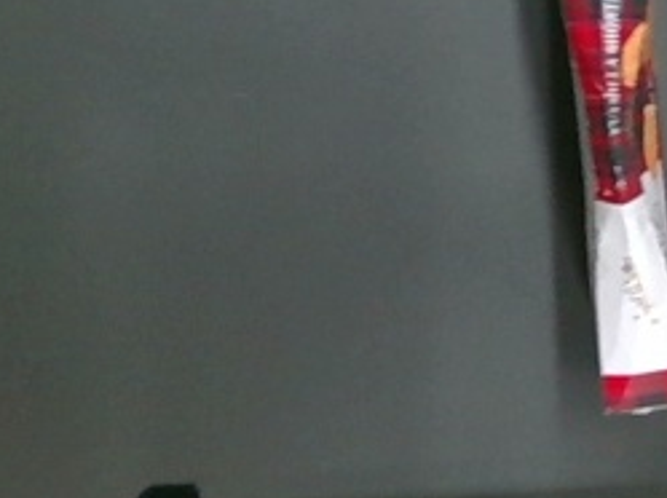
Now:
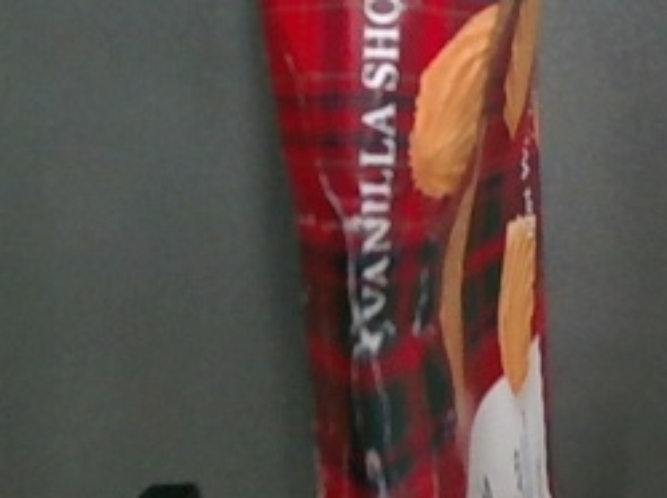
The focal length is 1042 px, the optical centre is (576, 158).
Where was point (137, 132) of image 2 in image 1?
[467, 82]
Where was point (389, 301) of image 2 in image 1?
[612, 122]
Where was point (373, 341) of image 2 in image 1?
[608, 135]
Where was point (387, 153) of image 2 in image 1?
[609, 75]
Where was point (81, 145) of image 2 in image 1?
[443, 90]
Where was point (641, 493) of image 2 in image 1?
out of view
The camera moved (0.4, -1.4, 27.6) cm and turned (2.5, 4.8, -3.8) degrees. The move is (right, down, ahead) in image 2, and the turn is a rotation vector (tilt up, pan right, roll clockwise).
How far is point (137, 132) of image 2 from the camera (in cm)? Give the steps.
Match in image 1: (467, 82)
Lens distortion: small
Without the rotation = (467, 82) rotated by (-2.5, -4.8, 3.8) degrees = (382, 117)
Disparity in x = 382 − 137 = 245 px
Pixels from centre = 382 − 576 = -194 px
Depth = (focal length × move right − pixels from centre × move ahead) ÷ disparity = (1042 × 0.4 − (-194) × 27.6) ÷ 245 = (416.8 − (-5354.4)) ÷ 245 = 5771.2 ÷ 245 = 23.6 cm
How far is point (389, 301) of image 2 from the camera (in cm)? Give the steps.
Match in image 1: (612, 122)
Lens distortion: small
Without the rotation = (612, 122) rotated by (-2.5, -4.8, 3.8) degrees = (526, 167)
Disparity in x = 526 − 389 = 137 px
Pixels from centre = 526 − 576 = -50 px
Depth = (focal length × move right − pixels from centre × move ahead) ÷ disparity = (1042 × 0.4 − (-50) × 27.6) ÷ 137 = (416.8 − (-1380)) ÷ 137 = 1796.8 ÷ 137 = 13.1 cm
